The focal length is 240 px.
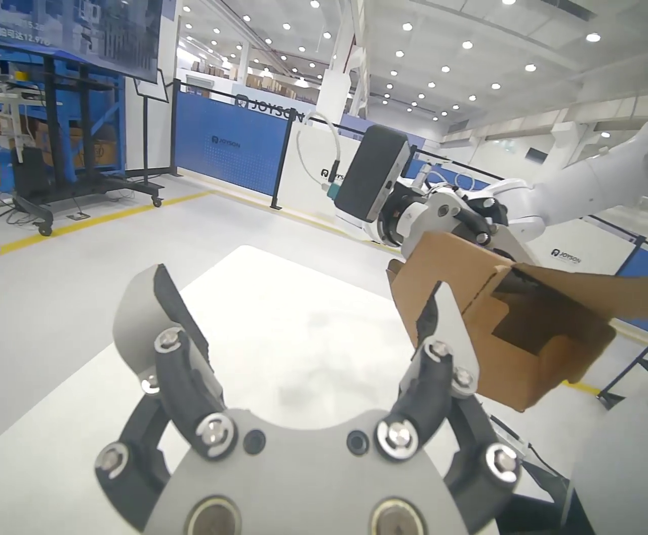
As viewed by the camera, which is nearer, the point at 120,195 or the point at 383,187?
the point at 383,187

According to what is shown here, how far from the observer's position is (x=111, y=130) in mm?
2336

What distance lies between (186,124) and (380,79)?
503.4 centimetres

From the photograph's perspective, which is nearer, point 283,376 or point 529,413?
point 283,376

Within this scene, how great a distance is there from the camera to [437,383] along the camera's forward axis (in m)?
0.071

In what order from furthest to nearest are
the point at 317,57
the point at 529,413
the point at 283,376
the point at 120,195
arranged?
the point at 317,57, the point at 120,195, the point at 529,413, the point at 283,376

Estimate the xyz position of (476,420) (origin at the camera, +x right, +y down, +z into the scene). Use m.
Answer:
(0.050, 0.045, 0.070)

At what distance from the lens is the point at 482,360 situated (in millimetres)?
143

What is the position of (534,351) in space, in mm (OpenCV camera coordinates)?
(139, 49, 141)

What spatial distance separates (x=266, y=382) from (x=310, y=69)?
639.6cm

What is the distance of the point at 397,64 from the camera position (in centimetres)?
503.5

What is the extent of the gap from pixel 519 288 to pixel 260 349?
383mm

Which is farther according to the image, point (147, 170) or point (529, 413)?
point (147, 170)

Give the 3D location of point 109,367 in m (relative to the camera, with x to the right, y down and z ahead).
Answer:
(-0.276, 0.131, 0.319)

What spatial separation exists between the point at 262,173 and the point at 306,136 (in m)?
0.717

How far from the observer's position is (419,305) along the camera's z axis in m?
0.175

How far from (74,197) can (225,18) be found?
15.069ft

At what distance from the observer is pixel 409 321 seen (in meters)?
0.181

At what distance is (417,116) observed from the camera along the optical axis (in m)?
6.062

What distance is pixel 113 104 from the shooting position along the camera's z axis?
2186 millimetres

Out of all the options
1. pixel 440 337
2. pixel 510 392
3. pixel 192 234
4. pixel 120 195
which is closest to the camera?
pixel 440 337

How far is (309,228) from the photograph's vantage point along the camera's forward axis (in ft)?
9.659

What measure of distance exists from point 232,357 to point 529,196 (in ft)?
1.877
